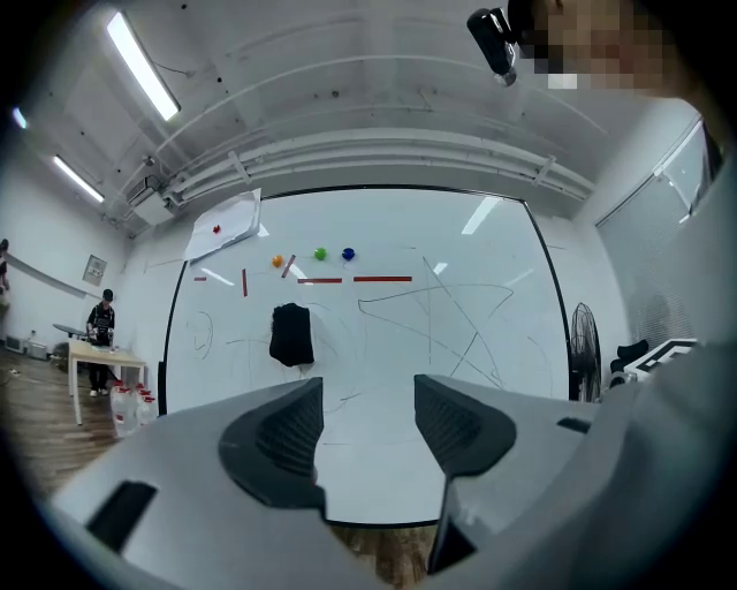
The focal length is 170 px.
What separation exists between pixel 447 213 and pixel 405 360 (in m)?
0.403

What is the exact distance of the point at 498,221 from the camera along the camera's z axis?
1.413 ft

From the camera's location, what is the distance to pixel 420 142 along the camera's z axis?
113.6 centimetres

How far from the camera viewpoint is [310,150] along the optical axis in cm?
120.2

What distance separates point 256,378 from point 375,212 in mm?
506

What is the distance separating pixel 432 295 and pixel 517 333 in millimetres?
231

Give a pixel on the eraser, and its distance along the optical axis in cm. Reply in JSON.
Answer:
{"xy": [291, 335], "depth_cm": 30.1}

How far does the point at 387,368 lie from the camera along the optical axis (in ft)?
1.070

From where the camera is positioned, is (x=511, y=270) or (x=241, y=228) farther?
(x=241, y=228)

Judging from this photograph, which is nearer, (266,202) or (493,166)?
(266,202)

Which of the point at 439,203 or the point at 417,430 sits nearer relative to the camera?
the point at 417,430

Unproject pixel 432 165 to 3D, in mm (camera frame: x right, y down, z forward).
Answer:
(566, -1158, 1308)

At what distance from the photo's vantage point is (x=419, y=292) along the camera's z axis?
372 mm

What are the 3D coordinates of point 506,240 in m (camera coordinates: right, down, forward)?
(0.389, -0.153, 0.410)

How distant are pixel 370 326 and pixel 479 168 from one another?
1.837 metres

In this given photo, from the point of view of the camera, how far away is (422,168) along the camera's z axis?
1.315 meters

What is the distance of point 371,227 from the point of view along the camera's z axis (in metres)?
0.431

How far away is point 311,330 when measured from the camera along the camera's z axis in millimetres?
355
